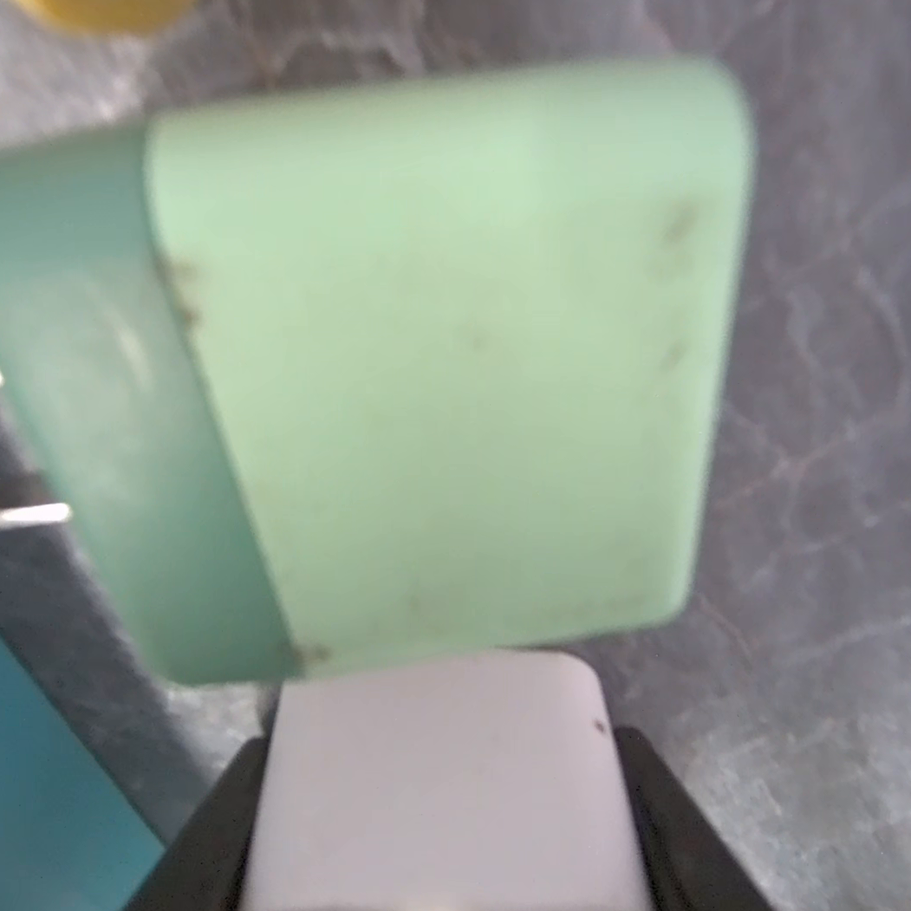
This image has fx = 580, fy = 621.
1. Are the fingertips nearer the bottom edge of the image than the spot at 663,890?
no
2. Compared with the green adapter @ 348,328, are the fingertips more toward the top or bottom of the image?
bottom
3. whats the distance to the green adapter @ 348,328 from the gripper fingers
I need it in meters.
0.084 m
